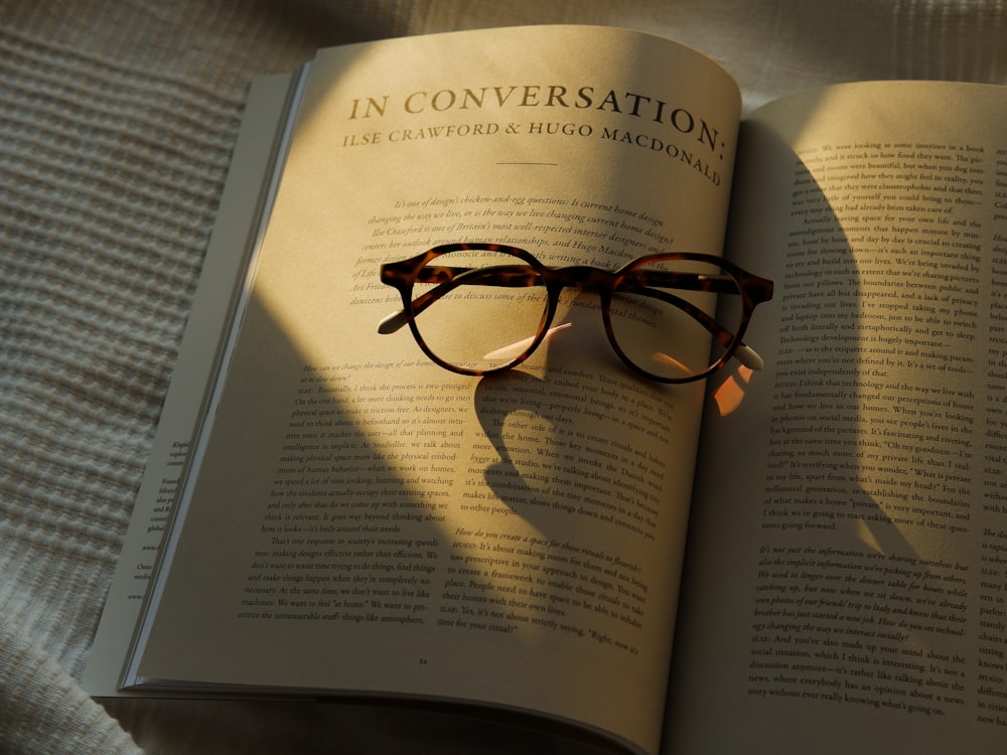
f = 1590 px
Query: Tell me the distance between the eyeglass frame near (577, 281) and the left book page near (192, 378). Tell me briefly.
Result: Roughly 0.161 m in a straight line.
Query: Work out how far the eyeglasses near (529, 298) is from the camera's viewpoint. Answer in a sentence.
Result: It's about 0.568 m away.
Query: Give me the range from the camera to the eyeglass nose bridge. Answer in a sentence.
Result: It's roughly 0.560 m from the lens.
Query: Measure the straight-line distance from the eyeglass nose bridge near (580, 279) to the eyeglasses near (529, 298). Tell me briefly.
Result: Approximately 0.020 m.
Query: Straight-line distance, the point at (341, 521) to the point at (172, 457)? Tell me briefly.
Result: Straight line: 0.093 m.
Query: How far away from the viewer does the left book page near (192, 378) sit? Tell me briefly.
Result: About 0.616 m from the camera.
